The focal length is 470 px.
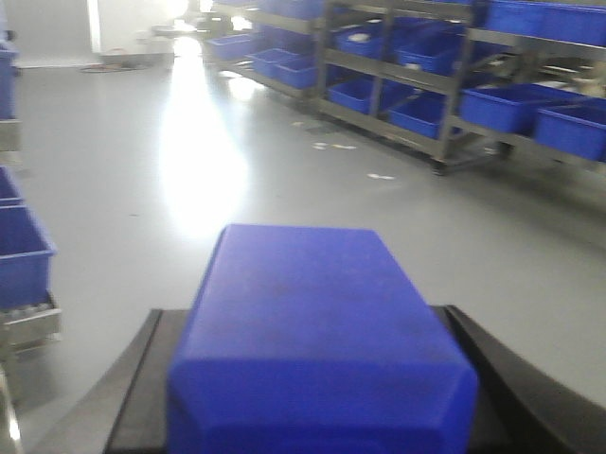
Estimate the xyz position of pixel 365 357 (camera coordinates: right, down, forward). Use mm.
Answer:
(10, 23, 74)

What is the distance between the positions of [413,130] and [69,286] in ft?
7.50

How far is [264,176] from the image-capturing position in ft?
9.33

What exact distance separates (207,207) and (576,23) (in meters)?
1.99

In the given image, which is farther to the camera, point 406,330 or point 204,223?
point 204,223

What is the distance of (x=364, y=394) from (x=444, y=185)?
2.90 m

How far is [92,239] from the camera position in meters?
2.10

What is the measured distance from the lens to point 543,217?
2.50m

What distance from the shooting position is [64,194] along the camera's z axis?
249.5 centimetres

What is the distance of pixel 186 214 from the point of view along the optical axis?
235.6cm

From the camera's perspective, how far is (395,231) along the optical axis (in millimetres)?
2291

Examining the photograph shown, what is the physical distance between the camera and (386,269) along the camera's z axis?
106mm

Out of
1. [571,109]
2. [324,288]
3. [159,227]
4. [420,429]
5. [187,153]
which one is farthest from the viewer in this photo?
[187,153]

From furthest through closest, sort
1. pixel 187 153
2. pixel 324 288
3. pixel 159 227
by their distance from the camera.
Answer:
pixel 187 153, pixel 159 227, pixel 324 288

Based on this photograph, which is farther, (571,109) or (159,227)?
(571,109)

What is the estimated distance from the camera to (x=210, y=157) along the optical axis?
3.09m

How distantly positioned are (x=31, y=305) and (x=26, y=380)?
0.22 m

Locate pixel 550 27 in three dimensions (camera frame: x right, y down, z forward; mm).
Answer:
(1227, -898, 2295)

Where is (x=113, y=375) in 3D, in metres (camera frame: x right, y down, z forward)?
(-0.038, 0.033, 0.095)

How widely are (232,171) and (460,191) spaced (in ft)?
4.52

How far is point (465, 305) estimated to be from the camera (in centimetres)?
179.5

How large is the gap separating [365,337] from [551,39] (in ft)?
8.78

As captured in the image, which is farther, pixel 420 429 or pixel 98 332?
pixel 98 332
